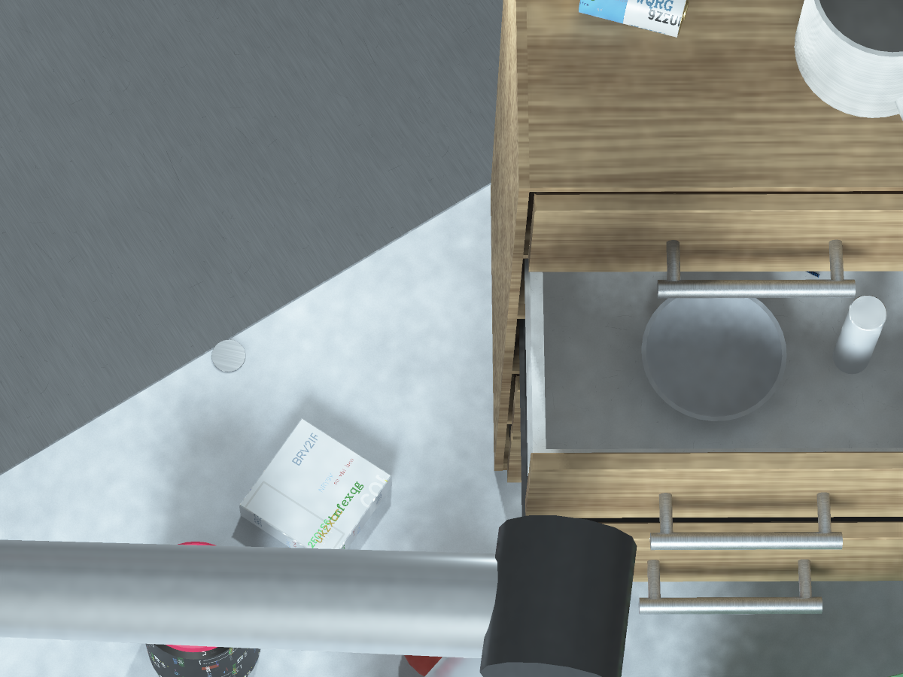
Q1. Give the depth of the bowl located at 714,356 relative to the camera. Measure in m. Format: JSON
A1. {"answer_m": 2.18}

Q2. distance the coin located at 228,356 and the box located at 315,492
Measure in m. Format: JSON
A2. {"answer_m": 0.13}

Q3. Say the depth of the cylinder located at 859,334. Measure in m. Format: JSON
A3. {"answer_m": 2.12}

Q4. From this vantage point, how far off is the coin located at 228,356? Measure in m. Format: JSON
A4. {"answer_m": 2.54}

